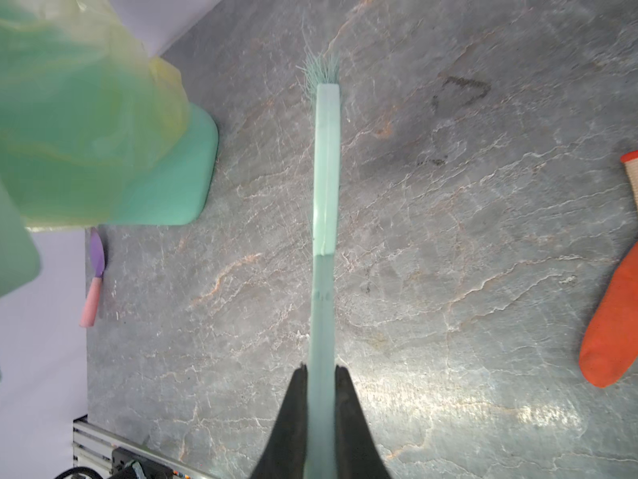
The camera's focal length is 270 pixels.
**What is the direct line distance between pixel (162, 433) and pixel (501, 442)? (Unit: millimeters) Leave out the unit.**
529

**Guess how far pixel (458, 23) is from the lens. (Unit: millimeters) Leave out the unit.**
255

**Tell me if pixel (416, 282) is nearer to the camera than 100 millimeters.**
No

